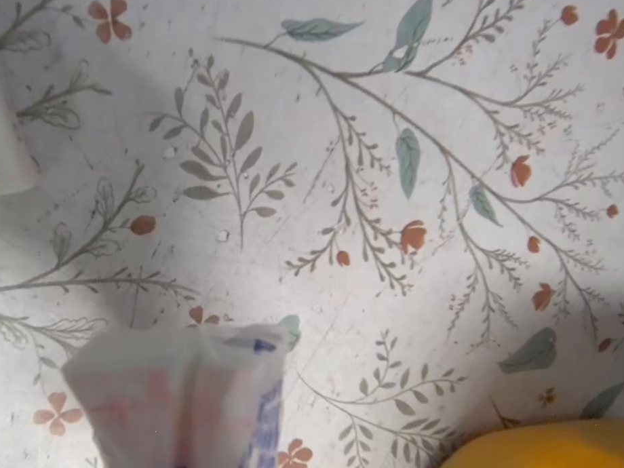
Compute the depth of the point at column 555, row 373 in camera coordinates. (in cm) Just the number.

24.7

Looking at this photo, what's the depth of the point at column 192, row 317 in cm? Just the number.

14.9

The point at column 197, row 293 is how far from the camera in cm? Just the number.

14.9

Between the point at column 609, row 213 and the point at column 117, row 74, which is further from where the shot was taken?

point at column 609, row 213

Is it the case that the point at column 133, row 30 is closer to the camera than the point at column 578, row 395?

Yes.

